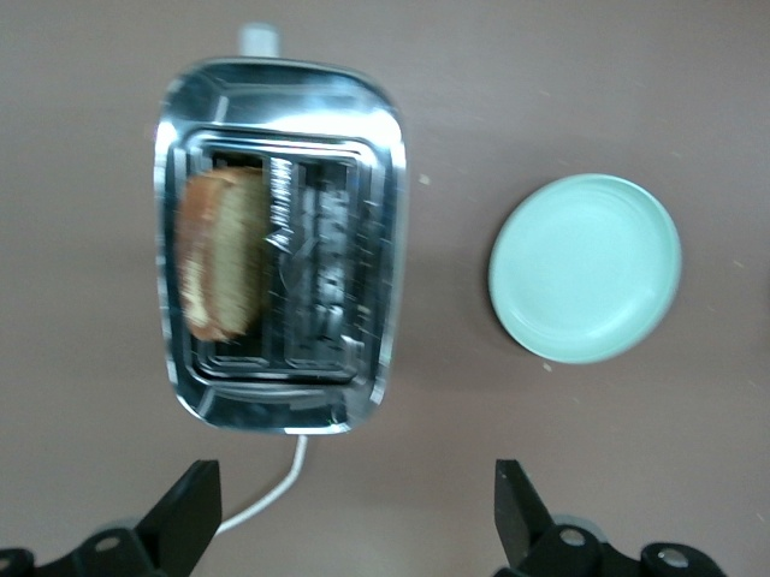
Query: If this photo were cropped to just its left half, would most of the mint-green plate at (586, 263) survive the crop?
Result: no
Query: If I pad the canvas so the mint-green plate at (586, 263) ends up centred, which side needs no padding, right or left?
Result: left
